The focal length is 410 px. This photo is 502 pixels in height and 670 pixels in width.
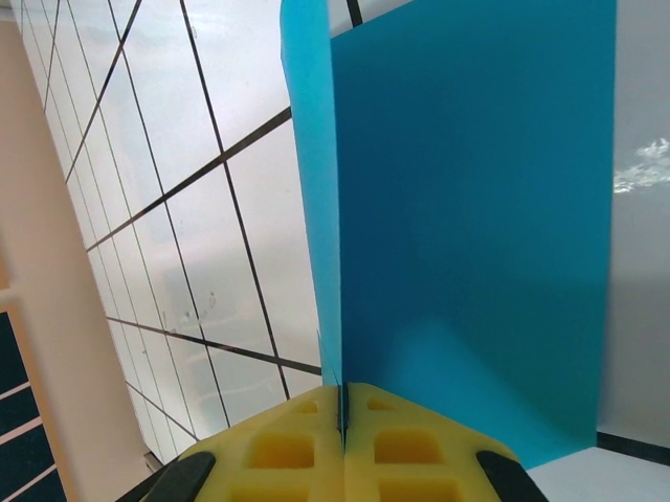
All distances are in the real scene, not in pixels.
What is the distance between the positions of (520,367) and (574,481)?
1.20 inches

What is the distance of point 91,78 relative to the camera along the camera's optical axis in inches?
13.38

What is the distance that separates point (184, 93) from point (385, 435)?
0.643 ft

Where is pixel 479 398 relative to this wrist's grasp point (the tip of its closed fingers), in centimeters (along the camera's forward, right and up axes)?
(1.2, 3.5, -0.2)

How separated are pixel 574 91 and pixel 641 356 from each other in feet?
0.170

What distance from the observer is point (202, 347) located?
0.943 ft

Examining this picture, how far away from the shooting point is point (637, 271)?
0.250 feet

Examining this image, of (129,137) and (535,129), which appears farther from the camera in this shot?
(129,137)

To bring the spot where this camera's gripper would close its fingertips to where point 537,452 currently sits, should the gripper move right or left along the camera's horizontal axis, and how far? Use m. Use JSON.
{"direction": "right", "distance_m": 0.046}

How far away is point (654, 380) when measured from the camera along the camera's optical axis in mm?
78

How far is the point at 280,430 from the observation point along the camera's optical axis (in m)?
0.070

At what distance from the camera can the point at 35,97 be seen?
0.607 metres

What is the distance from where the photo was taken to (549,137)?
7.8 cm

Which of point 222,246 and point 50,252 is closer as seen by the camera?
point 222,246

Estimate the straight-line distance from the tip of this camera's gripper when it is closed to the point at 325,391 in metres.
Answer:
0.011

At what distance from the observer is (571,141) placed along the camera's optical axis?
7.6 cm

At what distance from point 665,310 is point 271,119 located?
0.429 feet

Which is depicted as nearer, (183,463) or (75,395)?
(183,463)

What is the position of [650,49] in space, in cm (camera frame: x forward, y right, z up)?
(6.7, 5.2, 3.4)

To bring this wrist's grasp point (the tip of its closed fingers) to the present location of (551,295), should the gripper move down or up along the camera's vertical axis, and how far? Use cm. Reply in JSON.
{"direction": "up", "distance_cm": 2.6}

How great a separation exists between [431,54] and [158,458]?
25.06 inches

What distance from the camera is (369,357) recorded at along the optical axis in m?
0.133

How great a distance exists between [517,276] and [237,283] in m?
0.155

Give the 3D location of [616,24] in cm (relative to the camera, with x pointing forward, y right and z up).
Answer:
(7.0, 4.8, 3.9)

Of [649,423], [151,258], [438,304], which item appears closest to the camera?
[649,423]

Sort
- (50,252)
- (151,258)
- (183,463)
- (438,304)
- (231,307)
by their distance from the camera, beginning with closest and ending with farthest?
(183,463), (438,304), (231,307), (151,258), (50,252)

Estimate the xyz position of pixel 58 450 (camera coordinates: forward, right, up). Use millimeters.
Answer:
(587, -397, -280)
